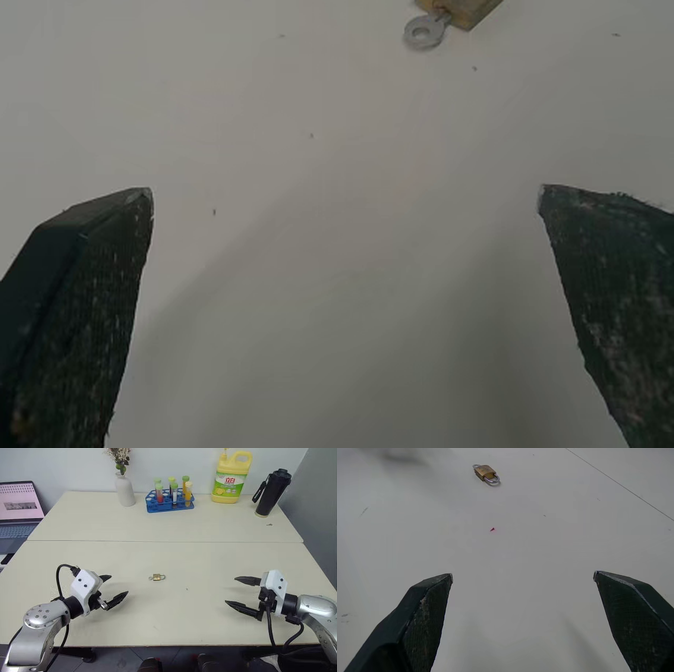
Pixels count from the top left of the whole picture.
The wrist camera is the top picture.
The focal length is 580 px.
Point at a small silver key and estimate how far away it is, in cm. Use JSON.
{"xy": [423, 31], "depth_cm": 19.9}
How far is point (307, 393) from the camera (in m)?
0.130
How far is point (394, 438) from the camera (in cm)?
11.9
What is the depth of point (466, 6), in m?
0.187
